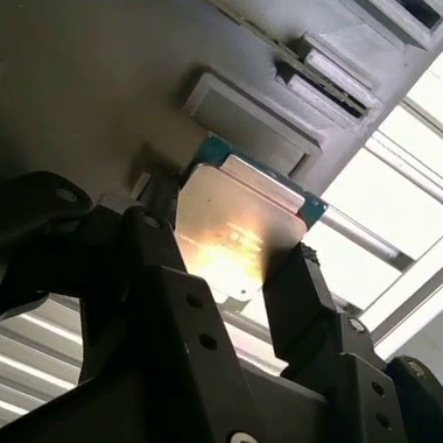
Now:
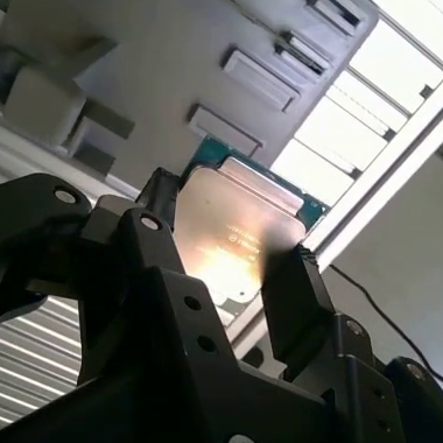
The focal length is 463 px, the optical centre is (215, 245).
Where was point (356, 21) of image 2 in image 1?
[431, 17]
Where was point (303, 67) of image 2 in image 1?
[329, 102]
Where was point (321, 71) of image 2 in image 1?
[360, 111]
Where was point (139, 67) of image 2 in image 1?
[38, 101]
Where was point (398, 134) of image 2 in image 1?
out of view
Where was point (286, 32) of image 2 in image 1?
[297, 39]
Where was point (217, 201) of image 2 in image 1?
moved
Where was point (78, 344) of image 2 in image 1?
out of view
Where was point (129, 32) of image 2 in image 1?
[15, 40]
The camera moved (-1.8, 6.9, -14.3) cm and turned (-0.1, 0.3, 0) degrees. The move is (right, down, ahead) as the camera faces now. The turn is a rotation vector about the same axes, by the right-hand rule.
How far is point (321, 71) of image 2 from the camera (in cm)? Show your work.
In image 1: (360, 111)
Lens distortion: small
Without the rotation = (360, 111) rotated by (0.1, -0.3, 0) degrees = (357, 110)
Shift in y = 110 - 71 = 39 px
Pixels from centre = 110 - 245 = -135 px
Depth = (focal length · move down - pixels from centre · move ahead) / shift = (463 · 6.9 - (-135) · (-14.3)) / 39 = (3194.7 - 1930.5) / 39 = 1264.2 / 39 = 32.4 cm
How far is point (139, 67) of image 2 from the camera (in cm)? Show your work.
In image 1: (38, 101)
Lens distortion: small
Without the rotation = (38, 101) rotated by (0.1, -0.3, 0) degrees = (35, 100)
Shift in x = 35 - 139 = -104 px
Pixels from centre = 35 - 215 = -180 px
Depth = (focal length · move right - pixels from centre · move ahead) / shift = (463 · (-1.8) - (-180) · (-14.3)) / (-104) = (-833.4 - 2574) / (-104) = -3407.4 / (-104) = 32.8 cm
